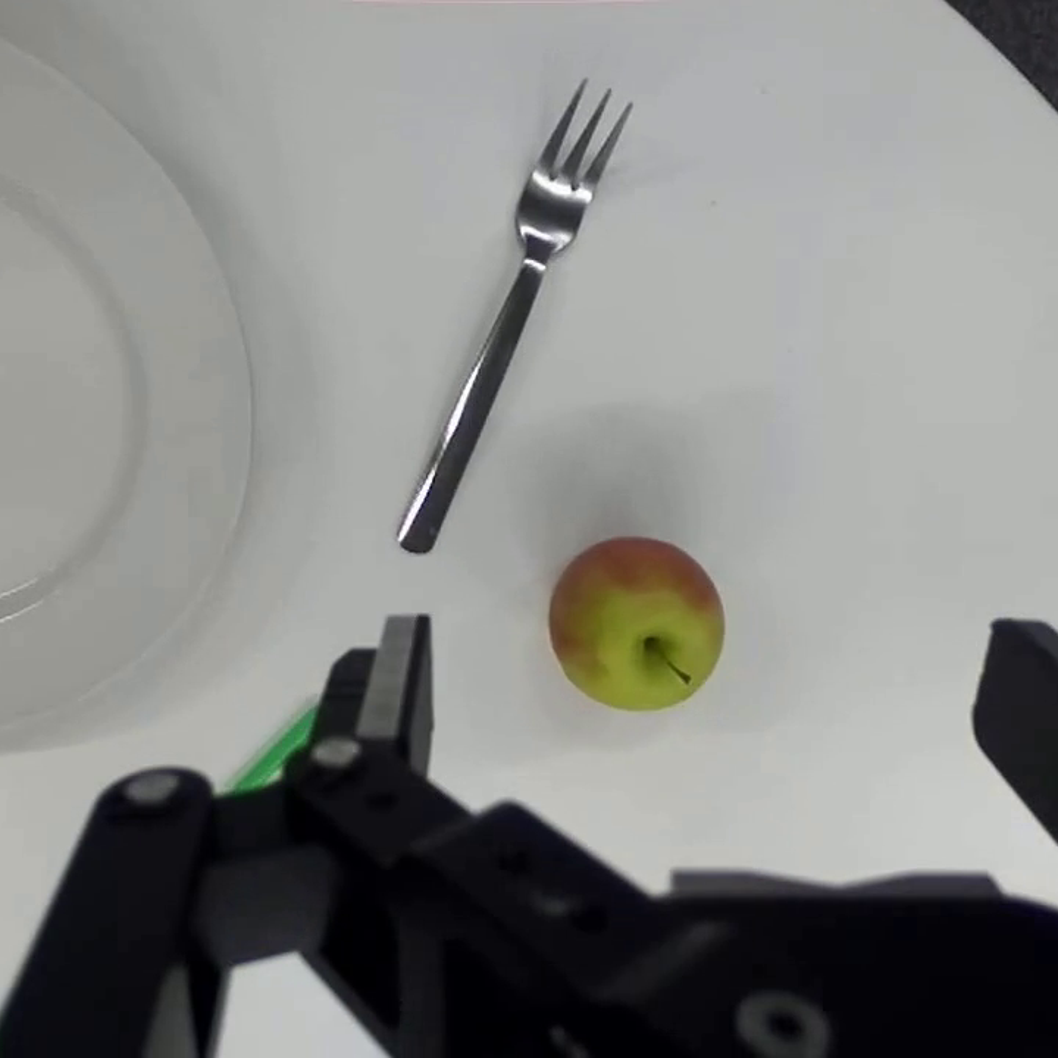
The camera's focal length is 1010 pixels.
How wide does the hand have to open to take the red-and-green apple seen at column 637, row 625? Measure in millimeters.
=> ~66mm
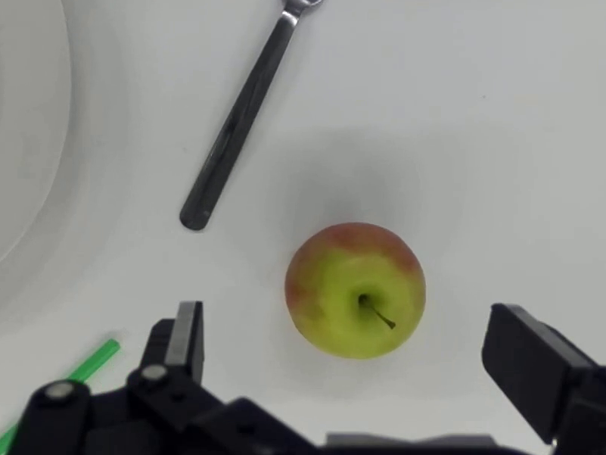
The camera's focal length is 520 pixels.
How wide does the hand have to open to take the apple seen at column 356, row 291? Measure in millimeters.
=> ~65mm
